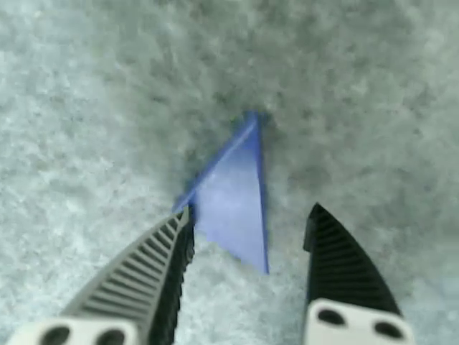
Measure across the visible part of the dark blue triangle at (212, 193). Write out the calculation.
Physical span ~ 3.2 cm
Edges: (182, 194), (266, 192)
Apparent span = sqrt((266 - 182)**2 + (194 - 192)**2) = 84 px
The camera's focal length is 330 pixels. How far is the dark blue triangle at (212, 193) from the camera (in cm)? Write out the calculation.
Distance = focal length * physical span / apparent span = 330 * 3.2 / 84 = 12.6 cm
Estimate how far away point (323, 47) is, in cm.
10.0
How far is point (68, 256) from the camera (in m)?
0.138
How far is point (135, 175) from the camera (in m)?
0.119
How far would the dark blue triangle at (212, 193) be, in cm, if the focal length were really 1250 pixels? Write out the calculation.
Distance = focal length * physical span / apparent span = 1250 * 3.2 / 84 = 47.6 cm
